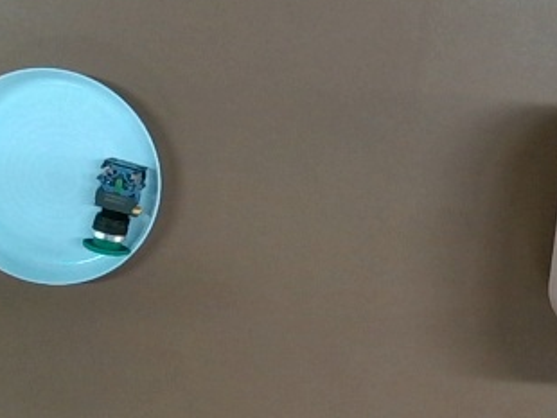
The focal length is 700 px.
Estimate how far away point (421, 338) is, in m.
0.639
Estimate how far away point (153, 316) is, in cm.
62.5
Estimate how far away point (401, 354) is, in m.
0.641
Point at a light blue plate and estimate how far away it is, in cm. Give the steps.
Position in the image: (26, 148)
Edge pixels: (50, 69), (50, 284)
Apparent size = 284 - 69 = 215 px
True size ≈ 18.3 cm
Distance = focal length * true size / apparent size = 700 * 18.3 / 215 = 59.6 cm
